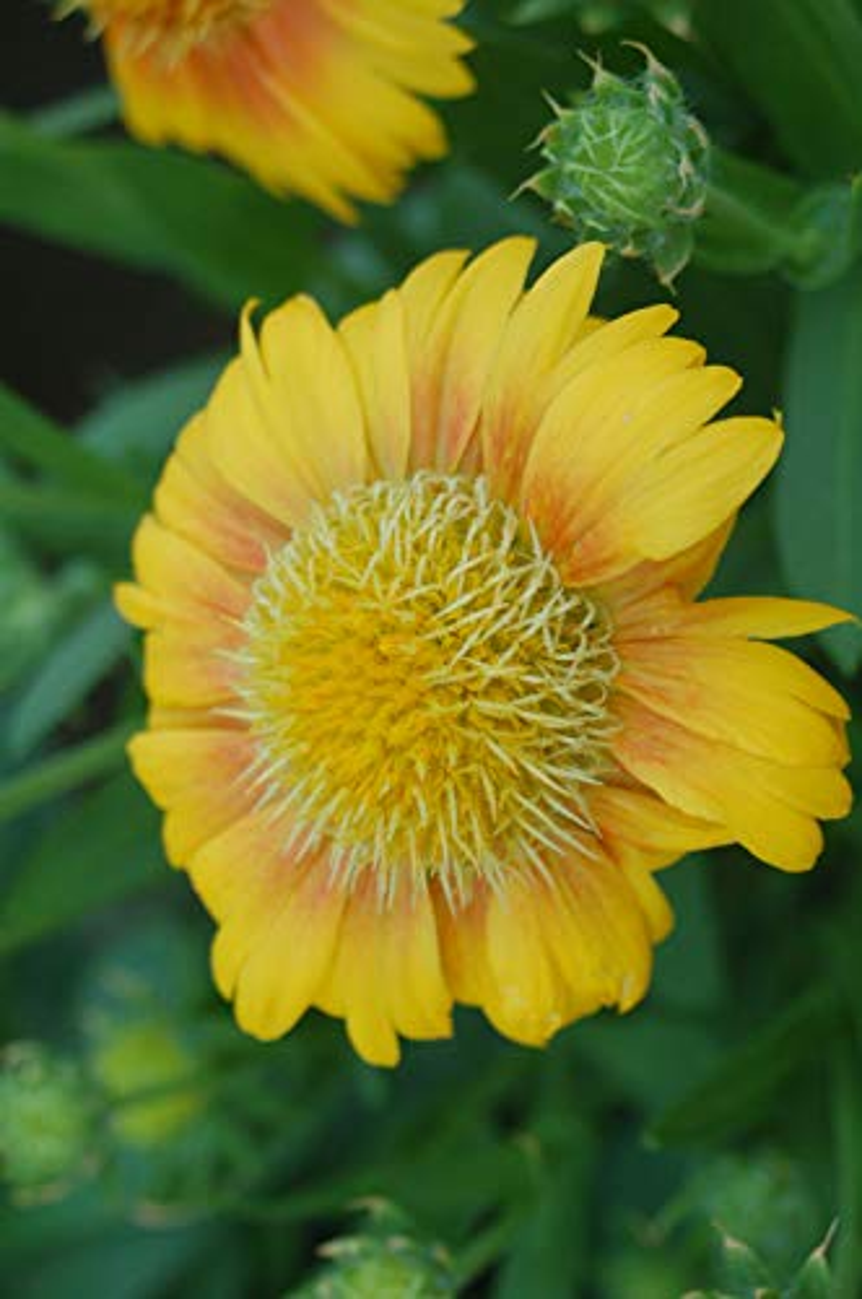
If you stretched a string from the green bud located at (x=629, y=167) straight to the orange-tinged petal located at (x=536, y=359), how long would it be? Roughly 1.8 centimetres
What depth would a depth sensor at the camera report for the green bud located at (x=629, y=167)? Roughly 25.5 centimetres
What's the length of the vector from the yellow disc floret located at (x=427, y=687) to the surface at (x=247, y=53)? Roughly 8.0 centimetres
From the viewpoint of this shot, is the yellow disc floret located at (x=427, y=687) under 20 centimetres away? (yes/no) No
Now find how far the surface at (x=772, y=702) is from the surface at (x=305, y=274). Roughly 12.2 centimetres
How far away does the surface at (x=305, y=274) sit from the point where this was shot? Roughly 35.1 centimetres
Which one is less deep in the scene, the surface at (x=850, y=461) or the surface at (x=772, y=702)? The surface at (x=772, y=702)
